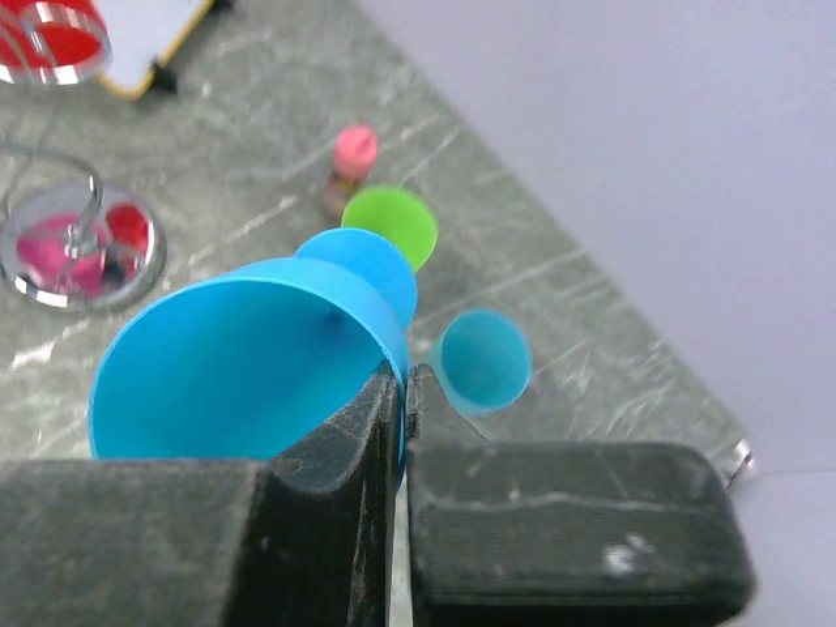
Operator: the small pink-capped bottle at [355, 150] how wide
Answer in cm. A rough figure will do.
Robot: 3 centimetres.
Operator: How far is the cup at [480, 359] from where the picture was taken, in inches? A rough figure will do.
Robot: 19 inches.
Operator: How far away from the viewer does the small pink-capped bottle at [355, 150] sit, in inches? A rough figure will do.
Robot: 20 inches.
